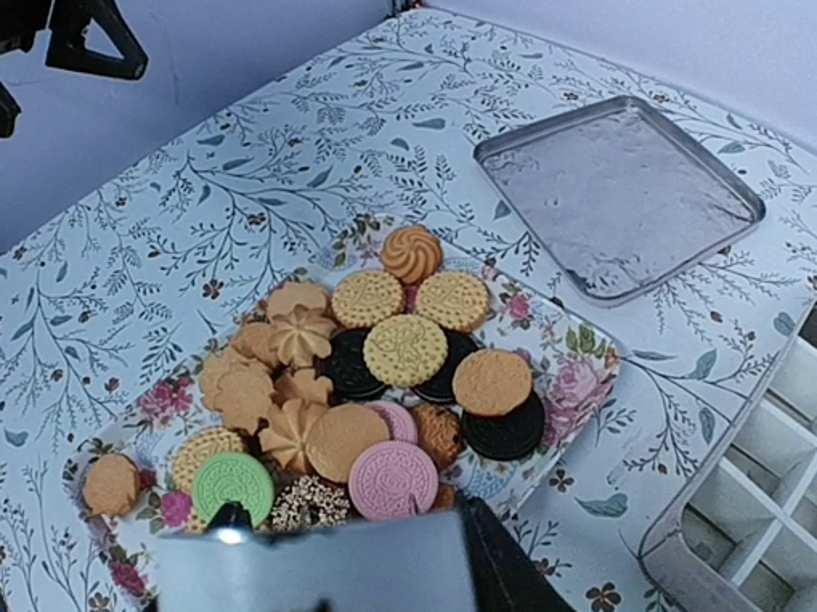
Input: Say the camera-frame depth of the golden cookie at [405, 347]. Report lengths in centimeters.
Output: The golden cookie at [405, 347] has a depth from the camera of 30.7 centimeters.
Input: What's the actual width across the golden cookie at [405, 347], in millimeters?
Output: To grasp the golden cookie at [405, 347], the gripper must open about 48 millimeters.
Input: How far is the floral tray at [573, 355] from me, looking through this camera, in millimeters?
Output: The range from the camera to the floral tray at [573, 355] is 302 millimeters.
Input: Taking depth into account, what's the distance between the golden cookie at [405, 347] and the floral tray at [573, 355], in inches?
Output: Measured in 3D, the distance from the golden cookie at [405, 347] to the floral tray at [573, 355] is 4.0 inches.
